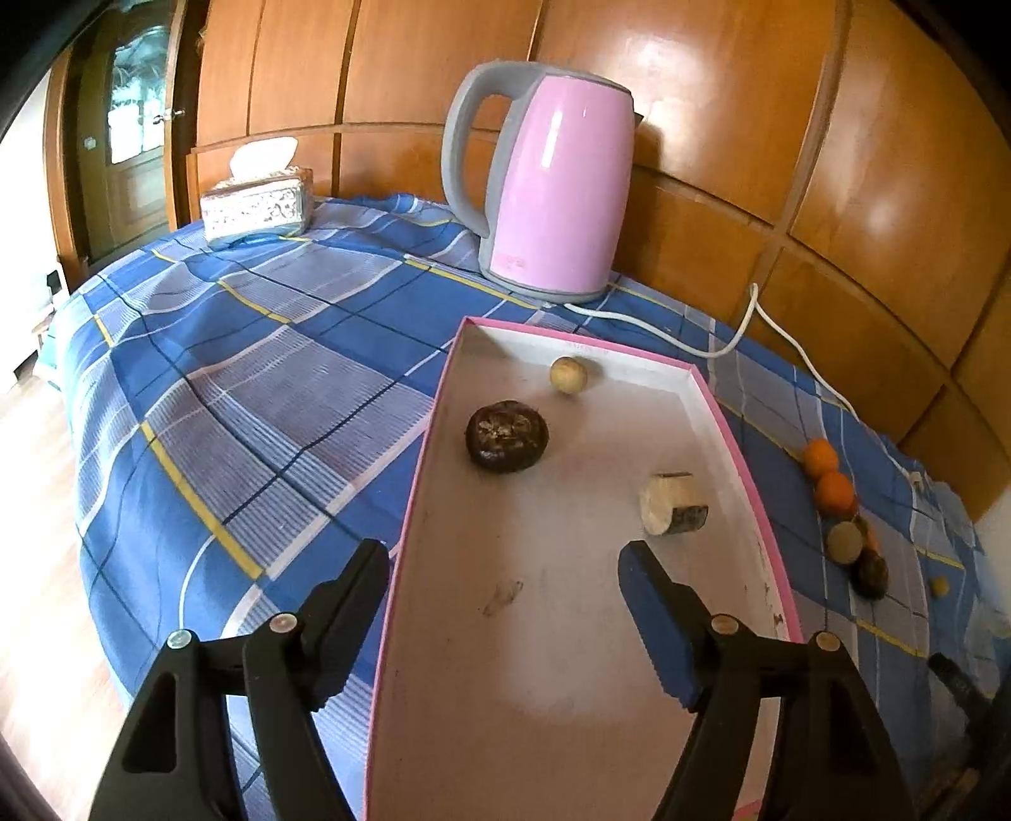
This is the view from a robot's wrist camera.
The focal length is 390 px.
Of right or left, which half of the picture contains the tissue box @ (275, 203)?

left

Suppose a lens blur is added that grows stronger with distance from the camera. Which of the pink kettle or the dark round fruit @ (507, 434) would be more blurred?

the pink kettle

